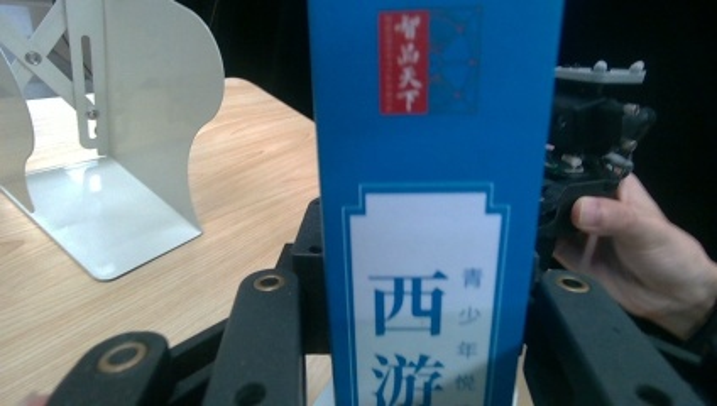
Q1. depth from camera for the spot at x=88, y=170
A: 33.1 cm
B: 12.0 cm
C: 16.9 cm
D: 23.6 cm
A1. A

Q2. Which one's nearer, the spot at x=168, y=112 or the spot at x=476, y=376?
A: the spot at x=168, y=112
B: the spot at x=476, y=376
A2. B

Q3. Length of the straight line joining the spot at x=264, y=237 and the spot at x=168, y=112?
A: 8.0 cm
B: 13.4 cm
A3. B

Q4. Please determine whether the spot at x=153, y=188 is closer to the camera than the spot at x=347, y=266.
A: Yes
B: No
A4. B

